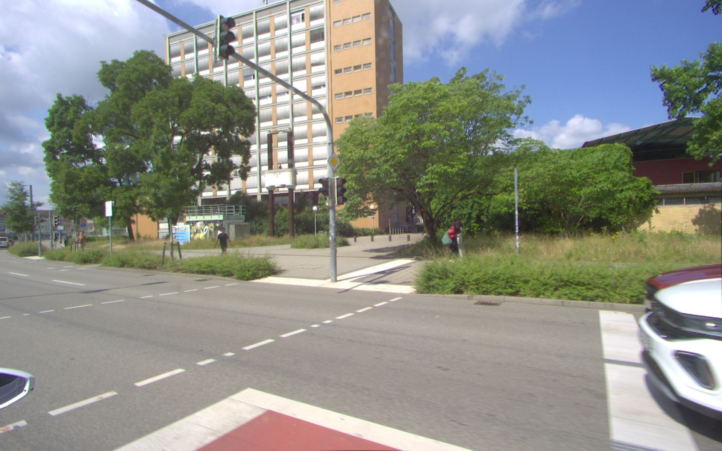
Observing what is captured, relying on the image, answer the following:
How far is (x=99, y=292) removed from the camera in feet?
34.6

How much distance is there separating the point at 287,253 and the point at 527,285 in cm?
1608

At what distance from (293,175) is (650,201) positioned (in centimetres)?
2829

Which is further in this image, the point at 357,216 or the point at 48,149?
the point at 48,149

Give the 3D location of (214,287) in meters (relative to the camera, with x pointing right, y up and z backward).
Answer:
(-4.51, -1.62, -11.32)

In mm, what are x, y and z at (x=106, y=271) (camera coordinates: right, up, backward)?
(-11833, -1734, -17137)

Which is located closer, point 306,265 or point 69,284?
point 69,284

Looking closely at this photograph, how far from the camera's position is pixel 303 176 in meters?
61.0

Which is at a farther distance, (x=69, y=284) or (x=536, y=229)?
(x=536, y=229)

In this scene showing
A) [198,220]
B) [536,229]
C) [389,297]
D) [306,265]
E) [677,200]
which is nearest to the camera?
[389,297]

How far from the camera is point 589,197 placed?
19469 millimetres

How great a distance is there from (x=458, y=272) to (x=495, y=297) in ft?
3.77

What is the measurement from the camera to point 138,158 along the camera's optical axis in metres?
35.9

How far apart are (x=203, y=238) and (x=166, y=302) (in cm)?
2418

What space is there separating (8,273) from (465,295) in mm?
19581

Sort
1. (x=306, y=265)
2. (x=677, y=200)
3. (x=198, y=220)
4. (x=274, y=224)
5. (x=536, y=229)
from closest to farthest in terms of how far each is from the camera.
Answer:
(x=306, y=265), (x=536, y=229), (x=677, y=200), (x=198, y=220), (x=274, y=224)

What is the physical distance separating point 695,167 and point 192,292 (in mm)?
52083

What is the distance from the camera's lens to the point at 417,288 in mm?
9515

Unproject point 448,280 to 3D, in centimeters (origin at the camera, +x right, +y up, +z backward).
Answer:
(214, -115, -909)

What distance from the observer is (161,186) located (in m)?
16.0

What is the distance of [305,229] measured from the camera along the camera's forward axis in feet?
133

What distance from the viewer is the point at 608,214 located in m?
22.6

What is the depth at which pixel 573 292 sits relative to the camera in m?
7.71
